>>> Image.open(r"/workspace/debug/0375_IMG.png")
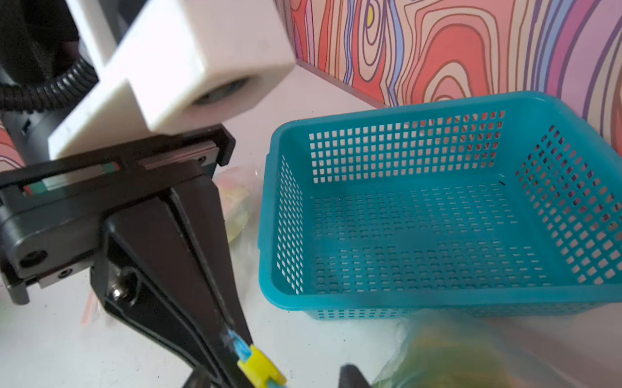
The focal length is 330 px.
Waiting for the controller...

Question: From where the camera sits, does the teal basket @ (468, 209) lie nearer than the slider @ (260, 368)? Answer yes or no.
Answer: No.

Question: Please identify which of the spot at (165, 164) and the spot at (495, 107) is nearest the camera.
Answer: The spot at (165, 164).

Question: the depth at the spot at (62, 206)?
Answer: Roughly 100 millimetres.

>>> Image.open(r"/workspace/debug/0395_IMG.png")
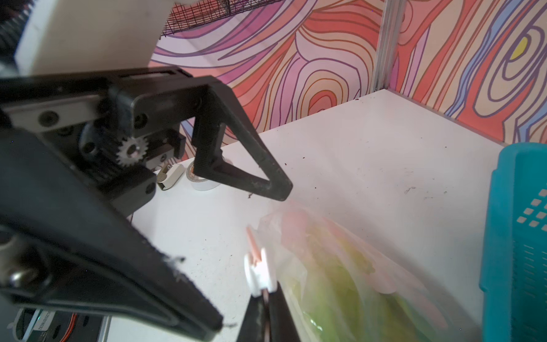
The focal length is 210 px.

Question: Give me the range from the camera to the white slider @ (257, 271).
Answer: Roughly 88 millimetres.

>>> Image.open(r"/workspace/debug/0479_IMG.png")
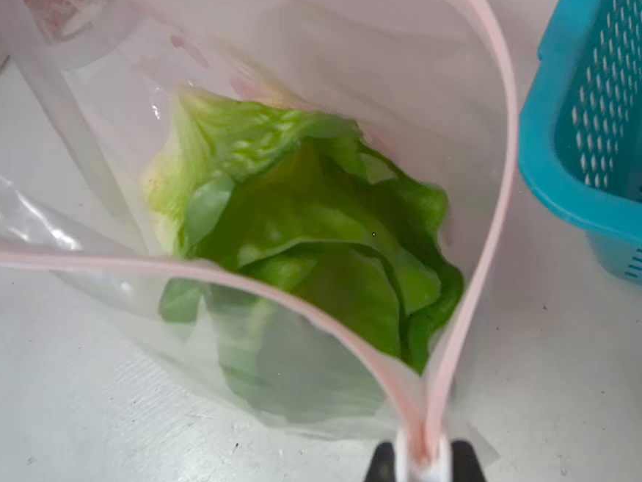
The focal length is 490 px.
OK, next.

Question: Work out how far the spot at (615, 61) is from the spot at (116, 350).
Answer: Roughly 306 millimetres.

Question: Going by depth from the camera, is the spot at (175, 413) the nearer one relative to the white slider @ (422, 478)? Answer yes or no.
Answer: No.

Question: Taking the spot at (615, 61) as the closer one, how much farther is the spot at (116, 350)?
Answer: Roughly 109 millimetres.

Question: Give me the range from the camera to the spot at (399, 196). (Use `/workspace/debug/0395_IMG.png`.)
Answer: Roughly 357 millimetres.

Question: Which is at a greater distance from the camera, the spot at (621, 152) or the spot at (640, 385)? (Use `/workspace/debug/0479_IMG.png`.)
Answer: The spot at (621, 152).

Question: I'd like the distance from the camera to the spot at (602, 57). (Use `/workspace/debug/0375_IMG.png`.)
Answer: Roughly 395 millimetres.

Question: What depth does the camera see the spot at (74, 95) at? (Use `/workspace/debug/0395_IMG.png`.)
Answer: Roughly 83 millimetres.

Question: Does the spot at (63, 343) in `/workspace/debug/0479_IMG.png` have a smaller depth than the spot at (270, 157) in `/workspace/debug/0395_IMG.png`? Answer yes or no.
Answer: No.

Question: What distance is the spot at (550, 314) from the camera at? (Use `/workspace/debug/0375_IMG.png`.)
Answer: Roughly 372 millimetres.

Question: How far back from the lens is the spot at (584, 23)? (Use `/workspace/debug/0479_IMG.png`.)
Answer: Roughly 179 millimetres.

